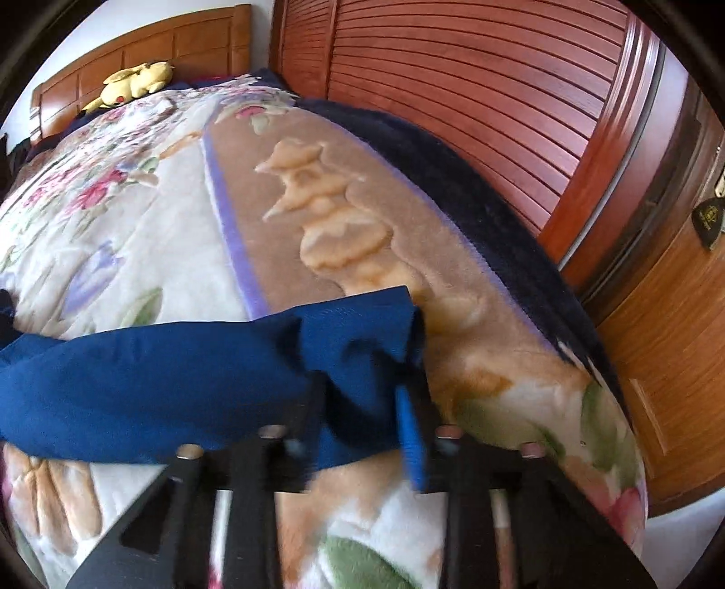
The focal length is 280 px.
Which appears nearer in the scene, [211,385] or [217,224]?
[211,385]

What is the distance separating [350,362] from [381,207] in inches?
4.54

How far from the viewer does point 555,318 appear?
6.28 inches

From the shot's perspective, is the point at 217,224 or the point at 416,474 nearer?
the point at 416,474

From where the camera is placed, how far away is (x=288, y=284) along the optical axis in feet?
0.493

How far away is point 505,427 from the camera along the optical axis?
0.345 feet

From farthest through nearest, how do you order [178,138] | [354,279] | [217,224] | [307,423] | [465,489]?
[178,138]
[217,224]
[354,279]
[307,423]
[465,489]

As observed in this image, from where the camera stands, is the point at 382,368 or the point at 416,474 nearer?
the point at 416,474

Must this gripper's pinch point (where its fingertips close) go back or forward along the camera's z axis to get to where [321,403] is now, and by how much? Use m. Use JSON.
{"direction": "back", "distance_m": 0.035}

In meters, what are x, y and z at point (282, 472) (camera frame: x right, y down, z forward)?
(-0.022, 0.046, 0.067)

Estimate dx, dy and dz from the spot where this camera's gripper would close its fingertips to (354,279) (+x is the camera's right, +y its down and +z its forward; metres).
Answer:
(-0.004, -0.052, 0.021)

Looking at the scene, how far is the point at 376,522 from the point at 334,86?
74.6cm

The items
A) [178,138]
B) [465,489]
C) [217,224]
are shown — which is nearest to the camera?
[465,489]

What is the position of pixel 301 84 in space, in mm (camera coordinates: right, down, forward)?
(-194, -729, 673)

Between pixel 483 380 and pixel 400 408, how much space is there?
0.157ft

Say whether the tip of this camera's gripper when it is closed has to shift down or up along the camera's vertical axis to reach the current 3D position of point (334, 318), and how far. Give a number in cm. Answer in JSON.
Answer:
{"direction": "up", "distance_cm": 3.2}

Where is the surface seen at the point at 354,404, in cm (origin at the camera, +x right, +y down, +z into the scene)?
(-0.3, 3.8, 10.5)

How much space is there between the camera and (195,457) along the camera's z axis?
0.060 m

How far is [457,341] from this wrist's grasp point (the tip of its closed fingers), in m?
0.051

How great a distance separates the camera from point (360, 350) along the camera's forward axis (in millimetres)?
114

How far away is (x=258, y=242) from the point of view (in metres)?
0.170

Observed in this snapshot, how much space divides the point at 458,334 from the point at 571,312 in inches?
4.66

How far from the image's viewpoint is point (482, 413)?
110mm

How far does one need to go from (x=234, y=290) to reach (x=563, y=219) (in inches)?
11.63

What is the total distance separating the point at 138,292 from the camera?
0.152m

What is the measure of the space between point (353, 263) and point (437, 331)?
0.197ft

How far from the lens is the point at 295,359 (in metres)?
0.119
